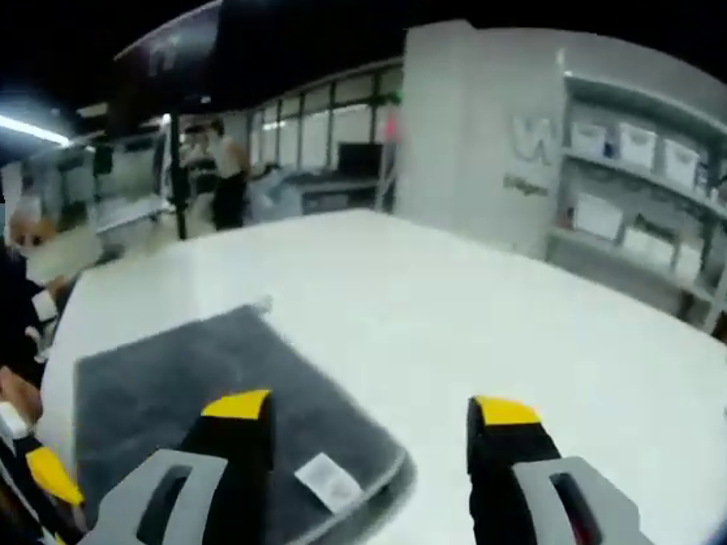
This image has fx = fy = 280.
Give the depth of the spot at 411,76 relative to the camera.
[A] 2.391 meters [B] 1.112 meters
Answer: A
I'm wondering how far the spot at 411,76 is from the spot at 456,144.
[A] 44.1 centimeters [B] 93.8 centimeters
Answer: B
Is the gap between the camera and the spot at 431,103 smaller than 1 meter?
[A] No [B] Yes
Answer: A
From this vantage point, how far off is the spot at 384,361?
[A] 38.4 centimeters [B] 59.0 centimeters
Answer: A
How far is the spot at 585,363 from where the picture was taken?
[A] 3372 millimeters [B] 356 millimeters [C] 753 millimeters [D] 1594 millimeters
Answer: B
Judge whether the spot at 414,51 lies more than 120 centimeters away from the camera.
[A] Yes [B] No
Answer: A
